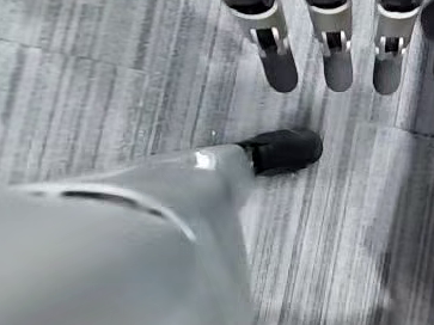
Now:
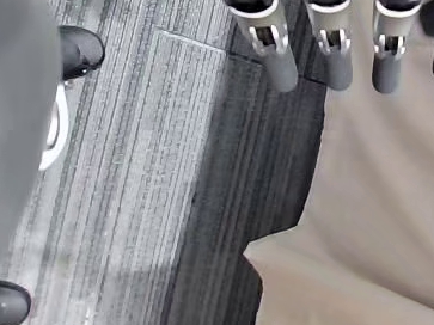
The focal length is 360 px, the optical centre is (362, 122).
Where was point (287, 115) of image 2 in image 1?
out of view
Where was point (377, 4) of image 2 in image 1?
on the gripper
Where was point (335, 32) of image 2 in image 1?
on the gripper
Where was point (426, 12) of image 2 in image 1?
on the gripper
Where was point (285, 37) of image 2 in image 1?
on the gripper
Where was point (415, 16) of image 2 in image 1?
on the gripper
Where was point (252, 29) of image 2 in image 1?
on the gripper
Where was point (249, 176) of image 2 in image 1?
out of view
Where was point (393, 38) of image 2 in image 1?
on the gripper
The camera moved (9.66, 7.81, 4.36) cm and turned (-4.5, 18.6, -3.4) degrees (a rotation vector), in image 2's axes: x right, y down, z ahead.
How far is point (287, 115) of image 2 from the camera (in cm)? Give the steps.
Match in image 1: out of view, so can't triangulate
Estimated depth ~ 63.1 cm
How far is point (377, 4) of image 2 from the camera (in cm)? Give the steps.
Match in image 1: it moves with the camera, so can't triangulate
Estimated depth ~ 13.1 cm
